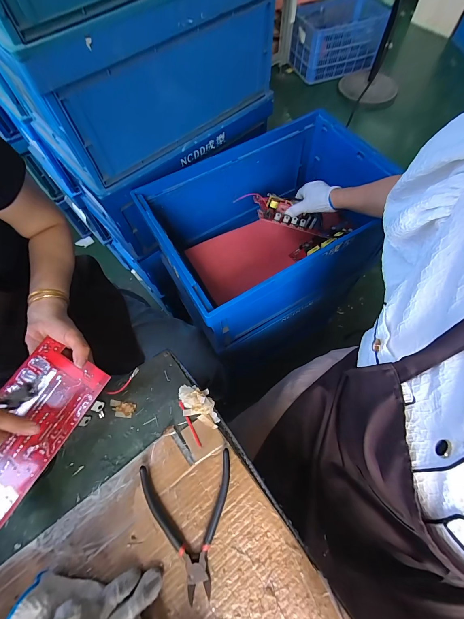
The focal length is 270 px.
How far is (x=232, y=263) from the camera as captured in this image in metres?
0.75

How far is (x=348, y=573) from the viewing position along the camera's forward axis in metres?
0.46

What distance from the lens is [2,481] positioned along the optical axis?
31.9cm

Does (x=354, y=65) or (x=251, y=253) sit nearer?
(x=251, y=253)

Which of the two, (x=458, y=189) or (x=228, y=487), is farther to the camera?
(x=228, y=487)

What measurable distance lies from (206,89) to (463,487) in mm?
813

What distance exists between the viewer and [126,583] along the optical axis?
29.7 cm

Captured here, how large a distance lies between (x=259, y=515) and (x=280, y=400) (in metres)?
0.26

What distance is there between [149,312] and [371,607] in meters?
0.69

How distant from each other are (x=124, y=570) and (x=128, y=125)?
800 millimetres

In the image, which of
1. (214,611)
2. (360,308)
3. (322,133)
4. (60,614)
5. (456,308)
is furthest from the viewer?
(360,308)

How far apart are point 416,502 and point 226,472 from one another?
209mm

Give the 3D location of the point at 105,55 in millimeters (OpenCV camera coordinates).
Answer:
(-201, -402, 428)

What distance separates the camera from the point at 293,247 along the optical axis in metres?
0.78

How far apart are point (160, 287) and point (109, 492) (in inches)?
28.17

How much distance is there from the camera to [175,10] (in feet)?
1.49

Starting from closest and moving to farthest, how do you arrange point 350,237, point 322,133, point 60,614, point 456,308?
point 456,308
point 60,614
point 350,237
point 322,133

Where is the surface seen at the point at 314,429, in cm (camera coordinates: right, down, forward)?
(16.6, 24.1, 54.4)

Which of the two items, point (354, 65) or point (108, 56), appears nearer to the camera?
point (108, 56)

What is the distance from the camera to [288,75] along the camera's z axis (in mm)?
1905

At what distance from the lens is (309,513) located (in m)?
0.55

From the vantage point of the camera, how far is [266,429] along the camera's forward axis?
0.54 m

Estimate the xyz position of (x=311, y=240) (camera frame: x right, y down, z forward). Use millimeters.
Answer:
(224, -196, 763)
